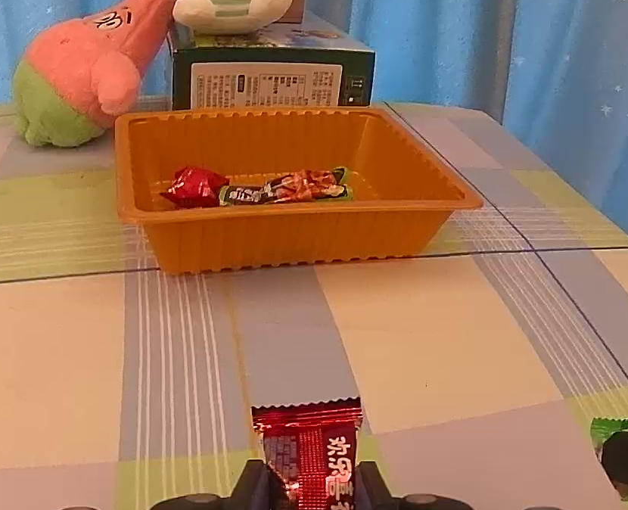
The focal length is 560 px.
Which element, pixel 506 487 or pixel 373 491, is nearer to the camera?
pixel 373 491

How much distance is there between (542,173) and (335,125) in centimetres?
29.0

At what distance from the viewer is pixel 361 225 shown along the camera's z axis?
41.5cm

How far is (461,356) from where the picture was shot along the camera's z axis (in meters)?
0.38

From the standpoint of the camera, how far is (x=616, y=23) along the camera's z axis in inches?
30.95

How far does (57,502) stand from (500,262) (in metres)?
0.40

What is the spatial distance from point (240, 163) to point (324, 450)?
0.43 metres

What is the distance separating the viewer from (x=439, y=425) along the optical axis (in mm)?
327

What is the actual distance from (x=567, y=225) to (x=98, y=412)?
49.1 centimetres

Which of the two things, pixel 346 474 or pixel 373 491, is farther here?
pixel 346 474

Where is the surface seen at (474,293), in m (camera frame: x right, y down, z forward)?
(0.130, 0.029, 0.444)

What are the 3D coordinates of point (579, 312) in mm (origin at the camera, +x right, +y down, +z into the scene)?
(227, 43, 444)

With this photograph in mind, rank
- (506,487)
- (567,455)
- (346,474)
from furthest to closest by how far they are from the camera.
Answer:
(567,455) → (506,487) → (346,474)

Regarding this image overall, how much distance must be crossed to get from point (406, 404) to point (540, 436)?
9.1 cm

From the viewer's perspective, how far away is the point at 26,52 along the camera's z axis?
551mm

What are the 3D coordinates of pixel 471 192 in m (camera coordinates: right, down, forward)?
(0.125, -0.052, 0.440)

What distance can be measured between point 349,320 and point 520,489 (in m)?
0.17

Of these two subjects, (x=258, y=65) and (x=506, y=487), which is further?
(x=258, y=65)

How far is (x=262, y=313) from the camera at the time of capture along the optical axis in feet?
1.29

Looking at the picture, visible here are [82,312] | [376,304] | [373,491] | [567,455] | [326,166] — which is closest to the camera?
[373,491]

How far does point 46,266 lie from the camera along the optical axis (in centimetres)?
40.9

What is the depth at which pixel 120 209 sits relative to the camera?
0.35 metres

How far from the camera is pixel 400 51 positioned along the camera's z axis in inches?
35.36
